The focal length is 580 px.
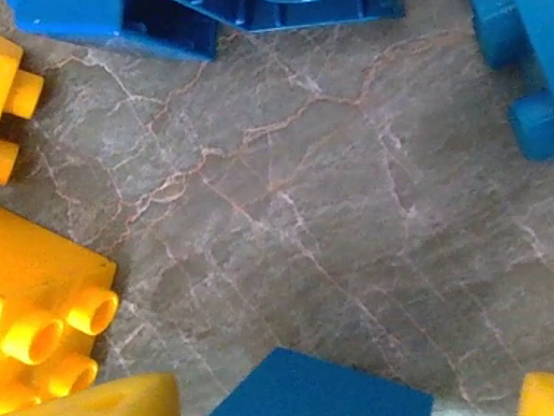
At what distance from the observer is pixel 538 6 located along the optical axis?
0.07 metres

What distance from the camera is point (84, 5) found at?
8.9 cm

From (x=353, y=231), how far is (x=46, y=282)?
5.8 centimetres

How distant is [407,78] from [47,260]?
0.08m

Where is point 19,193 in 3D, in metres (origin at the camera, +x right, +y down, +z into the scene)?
(-0.057, -0.003, 0.137)

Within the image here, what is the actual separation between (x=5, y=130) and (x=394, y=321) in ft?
0.31

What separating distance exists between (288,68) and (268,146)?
1.6 centimetres

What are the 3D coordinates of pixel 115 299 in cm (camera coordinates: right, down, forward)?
(-3.3, 1.9, 12.5)

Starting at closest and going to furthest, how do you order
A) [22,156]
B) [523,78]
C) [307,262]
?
1. [523,78]
2. [307,262]
3. [22,156]

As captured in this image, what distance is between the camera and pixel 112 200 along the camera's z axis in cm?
12.8

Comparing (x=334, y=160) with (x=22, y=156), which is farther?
(x=22, y=156)

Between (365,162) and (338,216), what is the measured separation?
12 millimetres

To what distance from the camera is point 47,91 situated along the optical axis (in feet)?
0.43

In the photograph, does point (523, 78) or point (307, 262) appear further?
point (307, 262)

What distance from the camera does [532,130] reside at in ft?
0.23

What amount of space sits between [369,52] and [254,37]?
0.02 metres

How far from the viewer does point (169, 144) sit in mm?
122

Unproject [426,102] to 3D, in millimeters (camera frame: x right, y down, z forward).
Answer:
(28, -19, 103)

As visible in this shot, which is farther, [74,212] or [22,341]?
[74,212]

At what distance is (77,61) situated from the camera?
128mm

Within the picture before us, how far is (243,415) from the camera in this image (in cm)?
9.2

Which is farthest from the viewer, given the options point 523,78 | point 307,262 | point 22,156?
point 22,156

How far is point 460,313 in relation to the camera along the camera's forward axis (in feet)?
0.34
